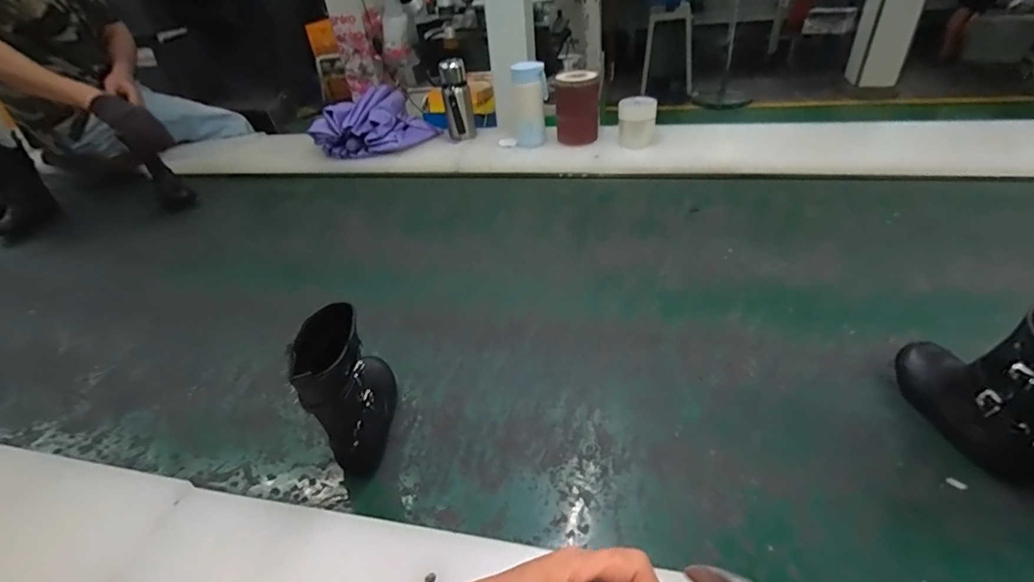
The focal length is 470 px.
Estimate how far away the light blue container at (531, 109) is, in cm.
110.9
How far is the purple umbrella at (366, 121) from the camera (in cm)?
123.3
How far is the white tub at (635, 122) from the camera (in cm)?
112.5
